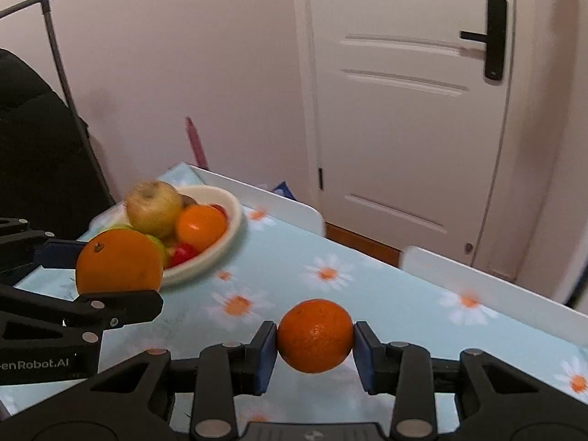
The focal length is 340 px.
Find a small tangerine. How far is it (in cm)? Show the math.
Pixel: (316, 336)
Edges: (315, 298), (315, 373)
Apparent size = 373 − 298 = 75 px
Physical size ≈ 3.1 cm
Distance from the camera = focal length × physical size / apparent size = 340 × 3.1 / 75 = 14.1 cm
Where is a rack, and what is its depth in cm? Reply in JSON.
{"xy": [58, 62], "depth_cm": 45.2}
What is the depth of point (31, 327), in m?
0.094
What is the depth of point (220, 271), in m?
0.385
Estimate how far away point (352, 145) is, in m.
1.359
